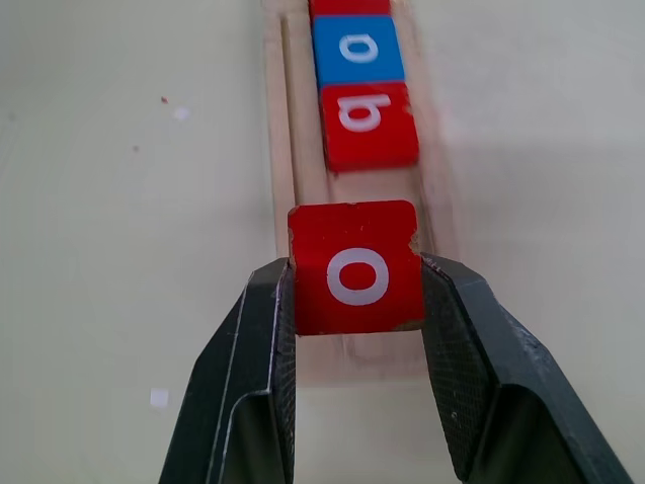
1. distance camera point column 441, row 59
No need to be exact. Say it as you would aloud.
Fifteen centimetres
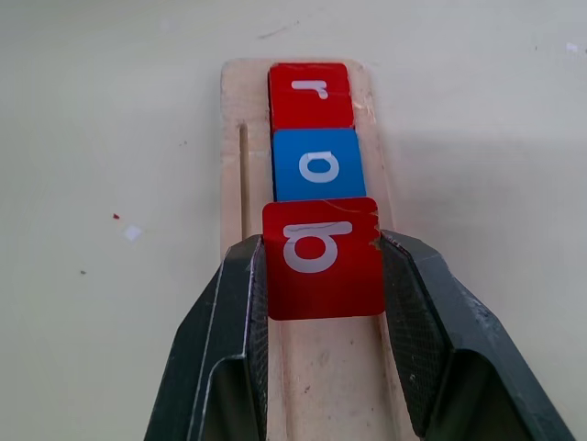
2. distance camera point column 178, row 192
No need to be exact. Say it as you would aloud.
Thirteen centimetres
